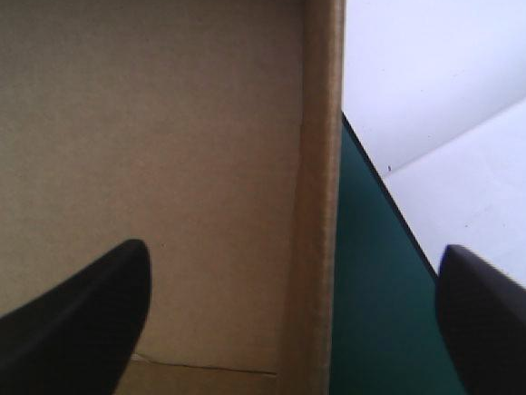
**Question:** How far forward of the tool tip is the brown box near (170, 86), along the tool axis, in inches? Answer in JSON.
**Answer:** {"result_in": 4.5}

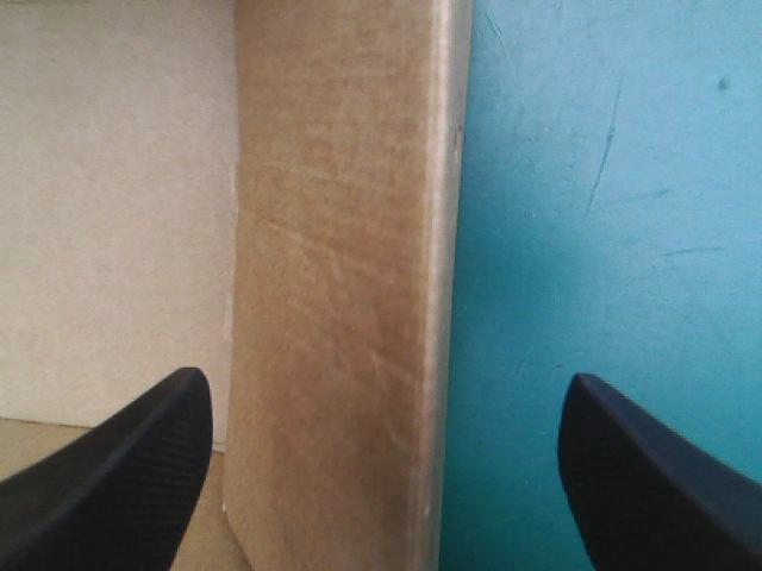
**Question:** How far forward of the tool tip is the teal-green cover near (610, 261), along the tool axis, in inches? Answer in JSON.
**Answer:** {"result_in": 3.4}

